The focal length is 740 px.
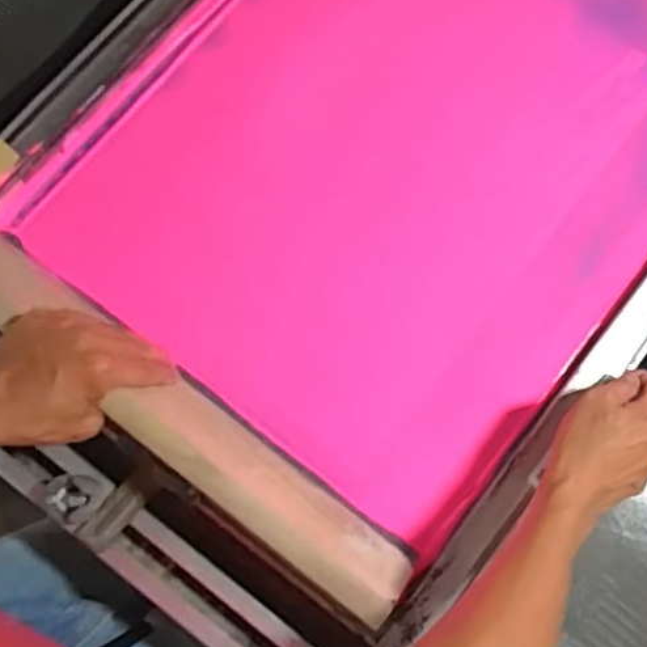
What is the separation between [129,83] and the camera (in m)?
0.71

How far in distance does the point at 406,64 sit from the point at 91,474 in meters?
0.48

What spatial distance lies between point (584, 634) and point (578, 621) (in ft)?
0.04

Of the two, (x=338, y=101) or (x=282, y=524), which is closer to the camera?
(x=282, y=524)

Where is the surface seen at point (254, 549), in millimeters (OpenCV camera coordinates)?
(-51, 181, 603)

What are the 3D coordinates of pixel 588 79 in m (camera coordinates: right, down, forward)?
(0.257, -0.235, 0.692)

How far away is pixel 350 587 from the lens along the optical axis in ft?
1.66

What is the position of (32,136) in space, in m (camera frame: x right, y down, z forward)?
(-0.239, -0.156, 0.686)

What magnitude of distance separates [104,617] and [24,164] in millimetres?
388

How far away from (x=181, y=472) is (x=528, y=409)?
0.29 m

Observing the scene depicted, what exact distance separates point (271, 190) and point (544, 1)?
328mm

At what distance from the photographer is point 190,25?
714mm

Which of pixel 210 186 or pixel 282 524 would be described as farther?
pixel 210 186

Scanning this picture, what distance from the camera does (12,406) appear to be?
51.6 centimetres

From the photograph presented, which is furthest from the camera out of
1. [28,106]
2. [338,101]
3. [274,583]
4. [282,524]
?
[338,101]

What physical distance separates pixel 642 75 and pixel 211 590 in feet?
1.97

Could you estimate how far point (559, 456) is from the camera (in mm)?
508

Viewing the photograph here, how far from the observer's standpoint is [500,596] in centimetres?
42.4

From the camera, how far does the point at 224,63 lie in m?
0.75

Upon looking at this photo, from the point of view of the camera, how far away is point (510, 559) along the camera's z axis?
44.9 centimetres

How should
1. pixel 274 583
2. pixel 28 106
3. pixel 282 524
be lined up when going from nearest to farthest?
pixel 282 524 → pixel 274 583 → pixel 28 106

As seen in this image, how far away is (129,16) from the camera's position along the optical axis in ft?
2.31
